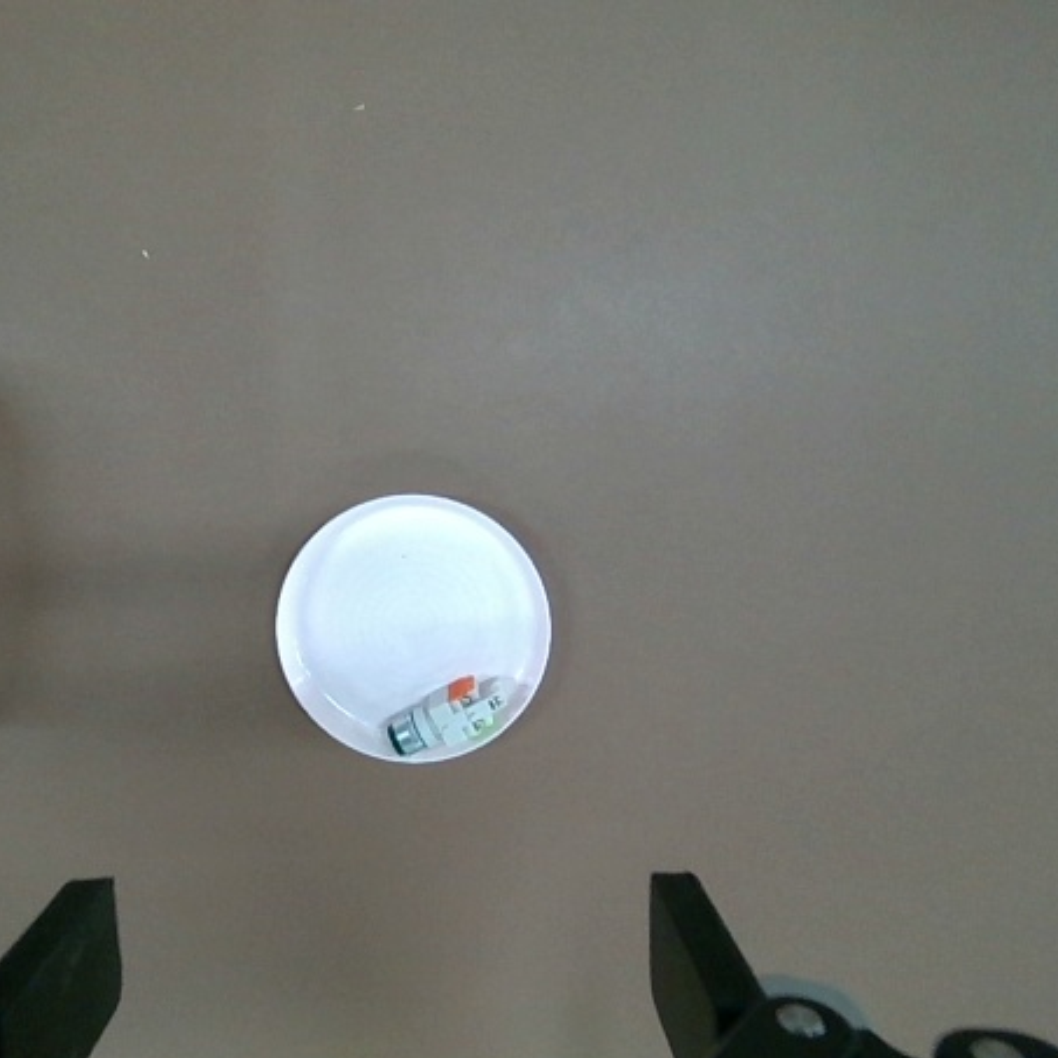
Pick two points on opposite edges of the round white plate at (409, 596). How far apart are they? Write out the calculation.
Real size ≈ 18.5 cm
Opposite edges: (276, 629), (550, 629)
Size in the image = 550 - 276 = 274 px
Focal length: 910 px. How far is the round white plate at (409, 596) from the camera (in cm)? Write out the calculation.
Distance = focal length · real size / size in the image = 910 · 18.5 / 274 = 61.4 cm
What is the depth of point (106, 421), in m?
0.61
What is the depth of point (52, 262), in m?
0.59
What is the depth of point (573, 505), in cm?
61.2
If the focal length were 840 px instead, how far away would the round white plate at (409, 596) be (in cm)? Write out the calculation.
Distance = focal length · real size / size in the image = 840 · 18.5 / 274 = 56.7 cm
